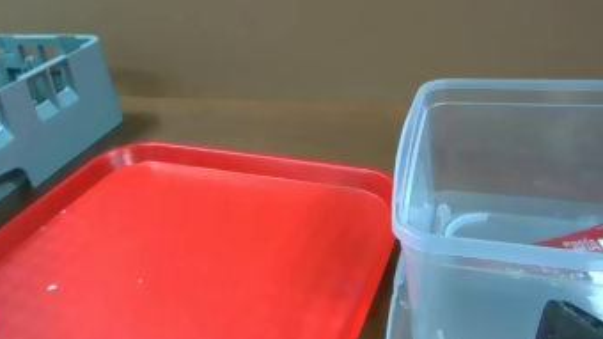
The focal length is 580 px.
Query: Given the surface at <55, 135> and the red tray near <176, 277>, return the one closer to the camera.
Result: The red tray near <176, 277> is in front.
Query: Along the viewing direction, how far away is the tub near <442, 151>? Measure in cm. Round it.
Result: Somewhere near 42 cm.
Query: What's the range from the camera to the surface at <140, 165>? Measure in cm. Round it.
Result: 55 cm.
